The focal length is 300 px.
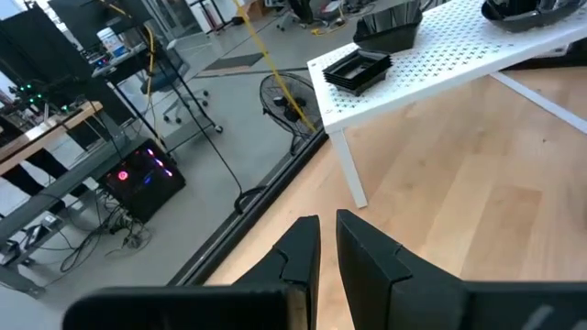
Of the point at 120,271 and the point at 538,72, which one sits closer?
the point at 538,72

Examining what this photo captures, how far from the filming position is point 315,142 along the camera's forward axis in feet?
1.910

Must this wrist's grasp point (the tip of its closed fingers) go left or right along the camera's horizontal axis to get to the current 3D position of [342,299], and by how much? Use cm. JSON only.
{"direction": "right", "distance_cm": 4.4}

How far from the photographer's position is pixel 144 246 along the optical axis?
6.768 feet

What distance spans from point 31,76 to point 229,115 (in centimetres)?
163.2

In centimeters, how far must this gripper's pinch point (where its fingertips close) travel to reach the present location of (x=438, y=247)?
28.9

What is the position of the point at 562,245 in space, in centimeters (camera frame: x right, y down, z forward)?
(26.6, 7.7, 29.3)

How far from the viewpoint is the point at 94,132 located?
2.425m

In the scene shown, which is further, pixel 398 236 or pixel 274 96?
pixel 274 96

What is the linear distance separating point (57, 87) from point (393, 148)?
2673 mm

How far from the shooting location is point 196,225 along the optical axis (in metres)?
2.009

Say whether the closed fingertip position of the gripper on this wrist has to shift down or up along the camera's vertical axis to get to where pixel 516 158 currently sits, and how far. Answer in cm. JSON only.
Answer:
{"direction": "up", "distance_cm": 3.2}

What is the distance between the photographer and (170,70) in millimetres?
2830

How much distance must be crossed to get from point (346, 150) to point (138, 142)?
2321 mm

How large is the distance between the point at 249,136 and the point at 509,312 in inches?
106.13

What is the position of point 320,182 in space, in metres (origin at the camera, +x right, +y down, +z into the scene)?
(0.042, 0.025, 0.509)

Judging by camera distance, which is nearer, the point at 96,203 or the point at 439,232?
the point at 439,232

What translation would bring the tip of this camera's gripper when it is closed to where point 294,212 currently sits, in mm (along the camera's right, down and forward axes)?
(-12, 52, 369)

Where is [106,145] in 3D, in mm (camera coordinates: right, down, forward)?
(-1457, -176, 2272)

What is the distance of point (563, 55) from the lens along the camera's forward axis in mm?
477

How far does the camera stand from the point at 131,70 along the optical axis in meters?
2.445

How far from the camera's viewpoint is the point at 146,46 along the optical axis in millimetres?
2355

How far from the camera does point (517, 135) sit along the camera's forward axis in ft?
1.371

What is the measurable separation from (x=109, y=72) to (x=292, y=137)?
1.565 metres

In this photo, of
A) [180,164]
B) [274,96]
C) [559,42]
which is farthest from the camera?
[180,164]

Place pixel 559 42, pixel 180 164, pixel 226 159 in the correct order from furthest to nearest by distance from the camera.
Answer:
pixel 180 164 → pixel 226 159 → pixel 559 42

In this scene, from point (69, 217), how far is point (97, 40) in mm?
1479
